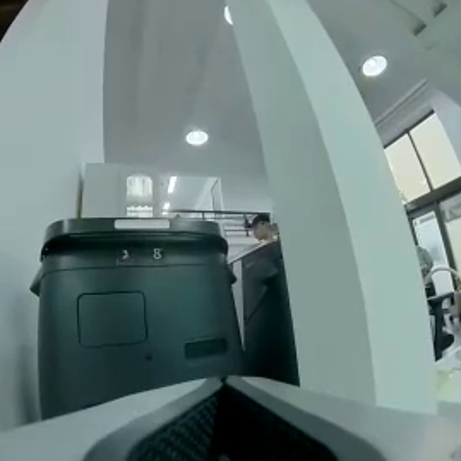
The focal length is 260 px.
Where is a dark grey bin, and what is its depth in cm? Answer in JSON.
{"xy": [136, 317], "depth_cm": 58.1}
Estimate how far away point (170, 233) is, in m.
0.627
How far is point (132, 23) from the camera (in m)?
3.186
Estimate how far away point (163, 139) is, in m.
5.428
